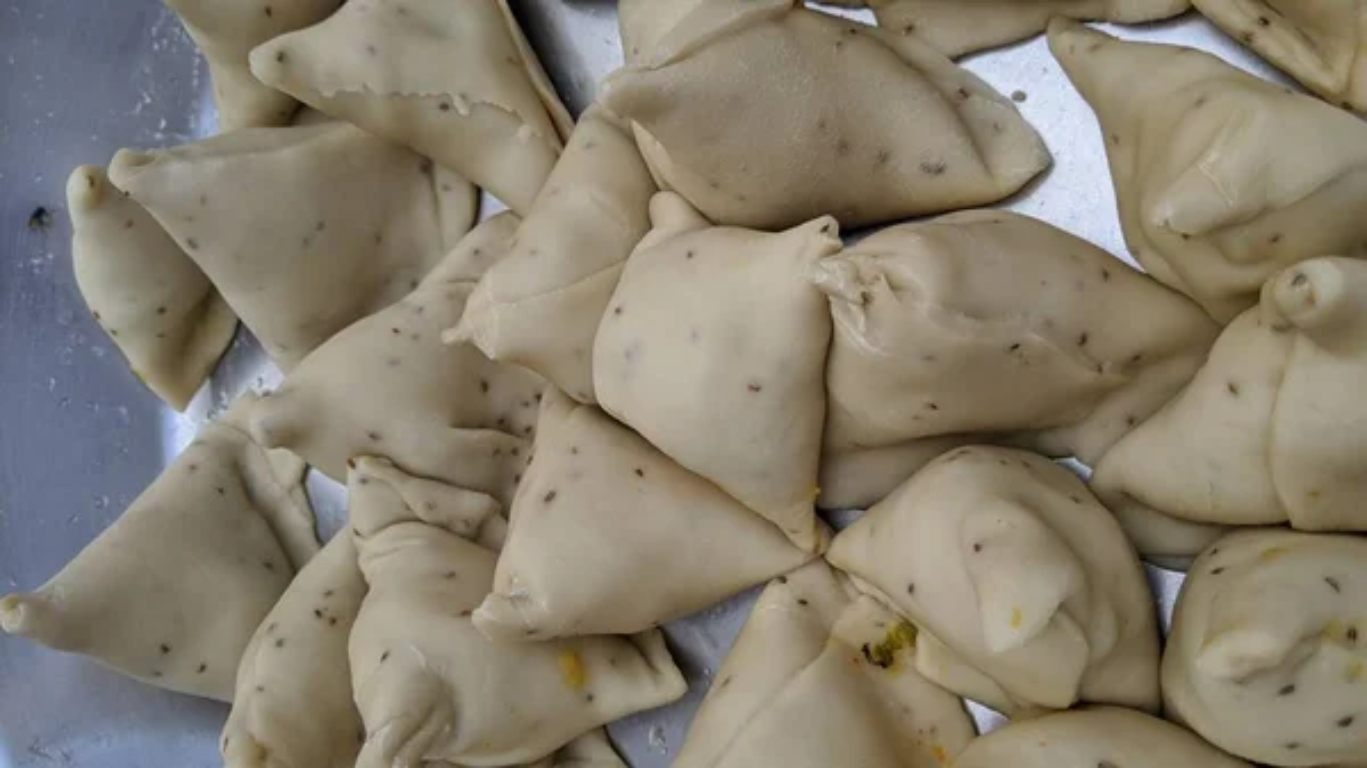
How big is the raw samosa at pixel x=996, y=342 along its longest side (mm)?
85 mm
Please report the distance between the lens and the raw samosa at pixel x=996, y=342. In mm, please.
471 mm
